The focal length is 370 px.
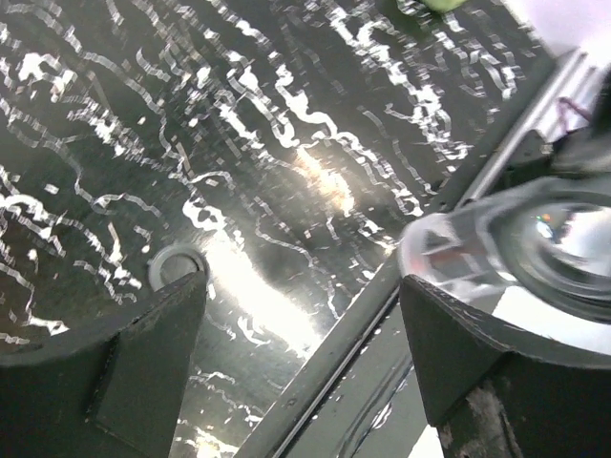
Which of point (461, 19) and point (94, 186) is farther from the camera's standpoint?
point (461, 19)

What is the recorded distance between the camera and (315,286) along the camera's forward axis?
40.1 centimetres

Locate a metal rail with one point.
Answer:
[363,334]

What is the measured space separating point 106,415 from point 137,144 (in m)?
0.33

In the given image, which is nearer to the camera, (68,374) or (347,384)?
(68,374)

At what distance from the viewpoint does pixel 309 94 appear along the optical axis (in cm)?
42.8

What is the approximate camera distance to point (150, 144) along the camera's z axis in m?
0.36

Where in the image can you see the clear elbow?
[516, 239]

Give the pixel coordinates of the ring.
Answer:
(175, 261)

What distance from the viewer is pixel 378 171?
1.470 feet

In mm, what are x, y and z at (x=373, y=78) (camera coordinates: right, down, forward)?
(84, -192, 463)

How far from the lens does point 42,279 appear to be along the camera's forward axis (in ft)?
1.03

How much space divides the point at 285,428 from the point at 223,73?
375 millimetres

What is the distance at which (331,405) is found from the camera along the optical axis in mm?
391

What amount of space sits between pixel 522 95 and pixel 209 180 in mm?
486

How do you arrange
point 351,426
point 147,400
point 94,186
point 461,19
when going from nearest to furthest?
point 147,400
point 94,186
point 351,426
point 461,19

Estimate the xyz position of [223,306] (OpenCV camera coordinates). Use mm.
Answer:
(-81, 73, 365)

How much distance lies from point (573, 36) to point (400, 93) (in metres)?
0.38

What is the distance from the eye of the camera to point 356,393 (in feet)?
1.32

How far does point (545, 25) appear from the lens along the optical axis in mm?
607
